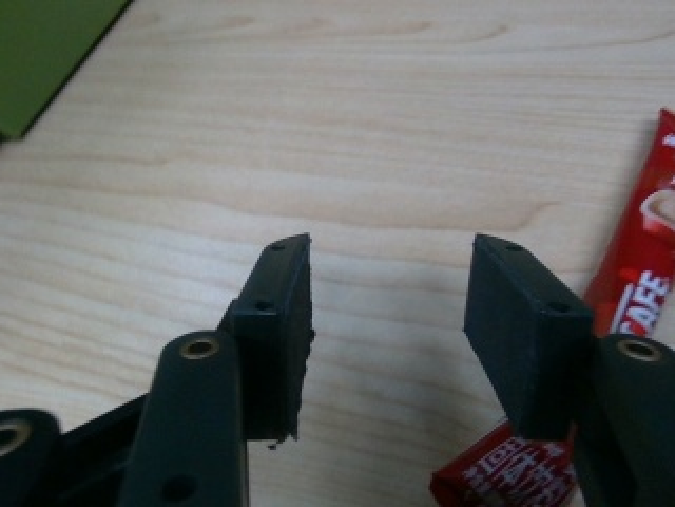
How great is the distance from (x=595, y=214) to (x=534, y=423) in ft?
0.295

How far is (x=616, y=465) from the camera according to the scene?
0.201 feet

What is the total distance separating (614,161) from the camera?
0.149 meters

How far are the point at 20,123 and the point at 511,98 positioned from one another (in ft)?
0.636

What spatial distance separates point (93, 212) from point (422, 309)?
11.9 cm

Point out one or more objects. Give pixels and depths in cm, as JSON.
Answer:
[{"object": "sachet", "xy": [669, 231], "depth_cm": 12.3}]

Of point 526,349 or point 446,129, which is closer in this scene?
point 526,349

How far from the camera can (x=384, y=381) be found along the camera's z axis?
0.388 ft

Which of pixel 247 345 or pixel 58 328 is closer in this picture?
pixel 247 345

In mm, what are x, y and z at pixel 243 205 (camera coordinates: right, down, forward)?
(-32, -16, 156)

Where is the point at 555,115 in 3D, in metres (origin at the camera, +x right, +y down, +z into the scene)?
(0.079, -0.050, 0.164)

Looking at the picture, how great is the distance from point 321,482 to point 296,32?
0.187 meters

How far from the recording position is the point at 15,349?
135 mm

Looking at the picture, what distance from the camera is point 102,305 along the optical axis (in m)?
0.141

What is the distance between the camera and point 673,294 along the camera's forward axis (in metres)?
0.122

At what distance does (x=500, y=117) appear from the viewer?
16.6 cm

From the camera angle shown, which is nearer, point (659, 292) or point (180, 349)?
point (180, 349)

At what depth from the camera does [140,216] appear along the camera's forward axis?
6.25 inches
